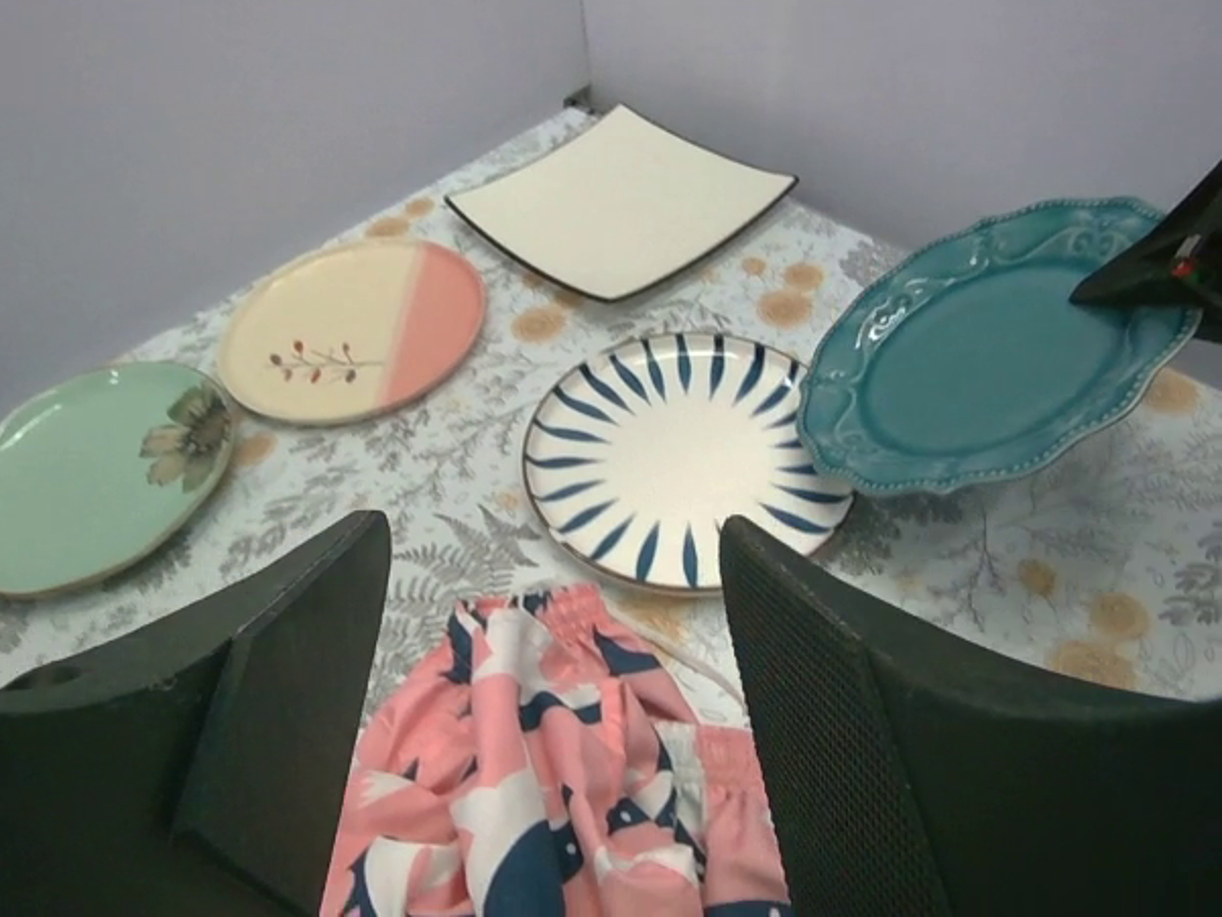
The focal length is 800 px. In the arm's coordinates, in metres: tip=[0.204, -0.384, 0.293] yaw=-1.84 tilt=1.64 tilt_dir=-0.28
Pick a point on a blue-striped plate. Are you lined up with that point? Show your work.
Blue-striped plate: pixel (663, 438)
Going straight down, the gripper lands at: (592, 838)
Offset right in the image: about 0.050 m
Offset up in the image: about 0.259 m
Image right, in the arm's axes = (cos(yaw), sin(yaw)) = (cos(-1.84), sin(-1.84)) = (-0.266, -0.964)
Image up, in the arm's axes = (-sin(yaw), cos(yaw)) = (0.964, -0.266)
Move = offset right * image right + offset up * image up = 0.050 * (-0.266, -0.964) + 0.259 * (0.964, -0.266) = (0.236, -0.117) m
Target = tip + move = (0.204, -0.384) + (0.236, -0.117) = (0.440, -0.501) m
Distance to move = sqrt(0.236^2 + (-0.117)^2) = 0.263 m
Lined up (within 0.02 m)? 0.263 >= 0.02, so no
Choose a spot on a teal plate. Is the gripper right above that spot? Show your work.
Teal plate: pixel (962, 373)
Going straight down, the gripper lands at: (592, 838)
Offset right in the image: about 0.201 m
Offset up in the image: about 0.220 m
Image right, in the arm's axes = (cos(yaw), sin(yaw)) = (cos(-1.84), sin(-1.84)) = (-0.266, -0.964)
Image up, in the arm's axes = (-sin(yaw), cos(yaw)) = (0.964, -0.266)
Move = offset right * image right + offset up * image up = 0.201 * (-0.266, -0.964) + 0.220 * (0.964, -0.266) = (0.159, -0.252) m
Target = tip + move = (0.204, -0.384) + (0.159, -0.252) = (0.363, -0.636) m
Distance to move = sqrt(0.159^2 + (-0.252)^2) = 0.298 m
Lined up (within 0.02 m)? 0.298 >= 0.02, so no
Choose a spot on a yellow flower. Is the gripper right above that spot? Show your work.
Yellow flower: pixel (1088, 661)
Going straight down, the gripper lands at: (592, 838)
Offset right in the image: about 0.246 m
Offset up in the image: about 0.099 m
Image right, in the arm's axes = (cos(yaw), sin(yaw)) = (cos(-1.84), sin(-1.84)) = (-0.266, -0.964)
Image up, in the arm's axes = (-sin(yaw), cos(yaw)) = (0.964, -0.266)
Move = offset right * image right + offset up * image up = 0.246 * (-0.266, -0.964) + 0.099 * (0.964, -0.266) = (0.030, -0.263) m
Target = tip + move = (0.204, -0.384) + (0.030, -0.263) = (0.234, -0.647) m
Distance to move = sqrt(0.030^2 + (-0.263)^2) = 0.265 m
Lined up (within 0.02 m)? 0.265 >= 0.02, so no
